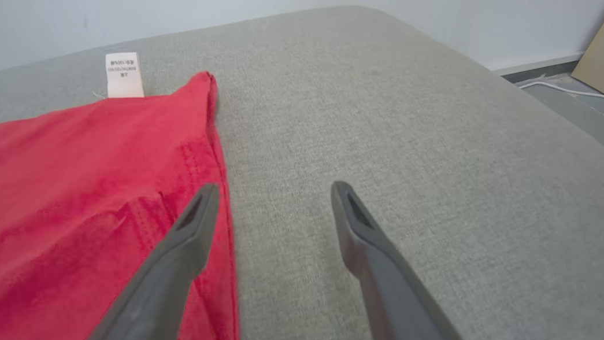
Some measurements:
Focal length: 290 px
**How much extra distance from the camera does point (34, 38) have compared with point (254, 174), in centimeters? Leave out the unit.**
29.9

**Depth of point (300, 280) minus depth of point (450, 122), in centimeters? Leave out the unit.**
-7.6

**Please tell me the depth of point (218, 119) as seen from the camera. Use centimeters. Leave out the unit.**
19.7

